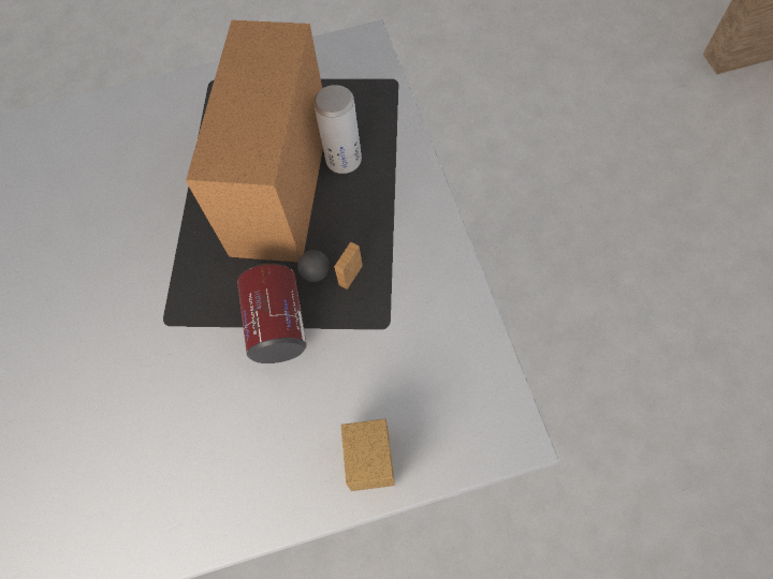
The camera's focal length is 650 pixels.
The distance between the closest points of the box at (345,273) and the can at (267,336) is 5.3 cm.
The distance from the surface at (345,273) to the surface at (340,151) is 18.4 cm.
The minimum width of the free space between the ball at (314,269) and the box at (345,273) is 1.7 cm.
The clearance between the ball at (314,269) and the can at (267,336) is 0.8 cm.
